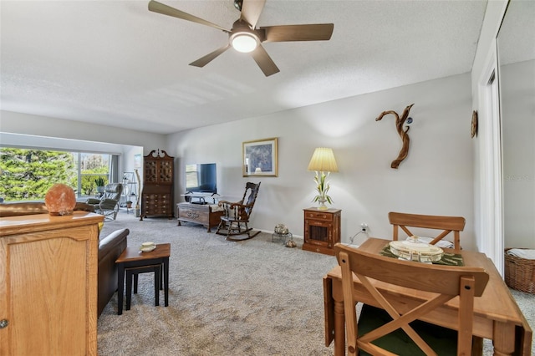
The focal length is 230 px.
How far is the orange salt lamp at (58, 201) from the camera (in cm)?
124.2
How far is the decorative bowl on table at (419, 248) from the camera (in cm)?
124.1
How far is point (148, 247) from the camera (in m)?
2.131
